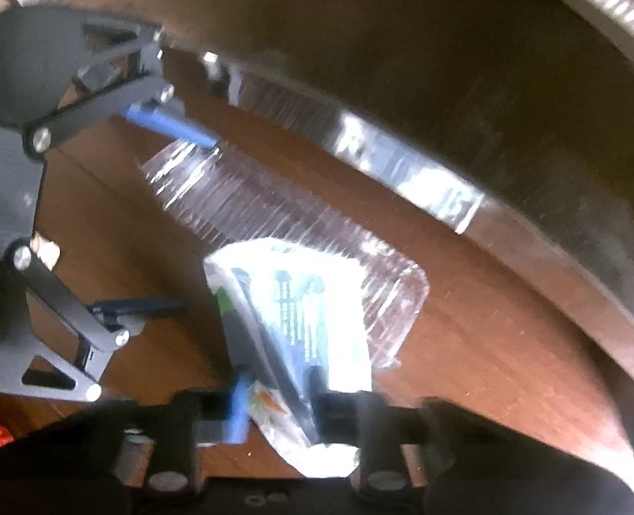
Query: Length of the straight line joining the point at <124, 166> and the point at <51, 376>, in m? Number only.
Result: 0.184
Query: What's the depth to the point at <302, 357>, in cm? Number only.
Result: 13.0
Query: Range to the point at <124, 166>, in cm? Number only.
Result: 23.8
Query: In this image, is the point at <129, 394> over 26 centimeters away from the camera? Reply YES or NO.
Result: NO
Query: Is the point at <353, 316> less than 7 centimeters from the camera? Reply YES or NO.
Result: NO
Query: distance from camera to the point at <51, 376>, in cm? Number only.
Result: 9.6
